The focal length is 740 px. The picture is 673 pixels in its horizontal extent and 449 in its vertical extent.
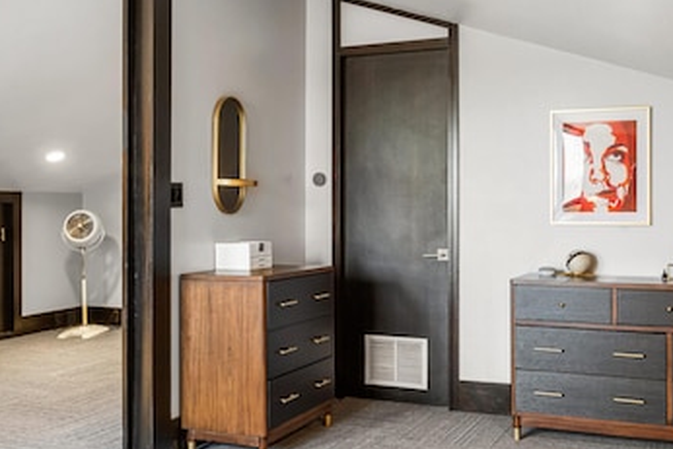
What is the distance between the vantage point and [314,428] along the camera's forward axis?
4.24 meters

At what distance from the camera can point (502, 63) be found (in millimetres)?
4451

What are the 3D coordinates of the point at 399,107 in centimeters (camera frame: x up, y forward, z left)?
(76, 480, -41)

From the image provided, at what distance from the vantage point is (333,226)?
4.94m

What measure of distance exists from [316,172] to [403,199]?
24.9 inches

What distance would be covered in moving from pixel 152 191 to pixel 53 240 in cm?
460

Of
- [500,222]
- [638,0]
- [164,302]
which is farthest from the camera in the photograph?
[500,222]

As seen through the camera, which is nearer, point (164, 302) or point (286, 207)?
point (164, 302)

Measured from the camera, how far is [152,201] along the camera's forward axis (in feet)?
12.0

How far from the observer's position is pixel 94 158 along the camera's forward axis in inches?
284

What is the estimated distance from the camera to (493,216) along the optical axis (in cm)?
449

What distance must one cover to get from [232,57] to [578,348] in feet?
8.15

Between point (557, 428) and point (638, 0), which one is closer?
point (638, 0)

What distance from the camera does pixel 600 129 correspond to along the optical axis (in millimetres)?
4217

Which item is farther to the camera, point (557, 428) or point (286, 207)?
point (286, 207)

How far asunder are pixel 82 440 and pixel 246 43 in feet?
7.81

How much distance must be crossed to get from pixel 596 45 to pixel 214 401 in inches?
105

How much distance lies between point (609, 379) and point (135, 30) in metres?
2.95

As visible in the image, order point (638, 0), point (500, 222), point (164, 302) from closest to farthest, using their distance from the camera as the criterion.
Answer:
point (638, 0) < point (164, 302) < point (500, 222)

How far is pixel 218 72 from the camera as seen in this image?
4.15m

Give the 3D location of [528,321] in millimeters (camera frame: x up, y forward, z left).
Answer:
(-518, 3914, -1024)

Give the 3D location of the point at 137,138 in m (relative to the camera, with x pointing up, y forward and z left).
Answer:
(0.42, 3.70, 0.97)

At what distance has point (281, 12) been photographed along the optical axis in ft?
15.4
